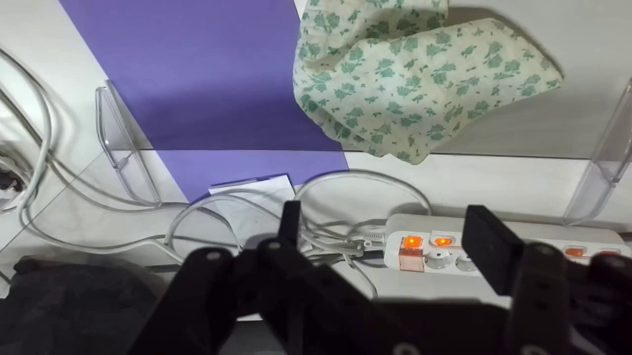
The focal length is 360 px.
Operator: How far off is the cloth at <419, 88> from the spot at <474, 85>? Report lengths in inches.
Robot: approximately 2.3 inches
Operator: How far off is the spot at <395, 223> from the spot at <616, 177>? Report lengths in inches.
Robot: approximately 10.0 inches
Operator: How far off is the spot at <350, 232> from the spot at <7, 231>? Report lengths in inches.
Robot: approximately 24.1 inches
Operator: How far off is the spot at <16, 164> from the spot at <79, 23>? Report lengths in inches.
Robot: approximately 11.0 inches
Operator: ok so the cloth at <419, 88> and the spot at <350, 232>, which one is further away from the camera in this shot
Robot: the spot at <350, 232>
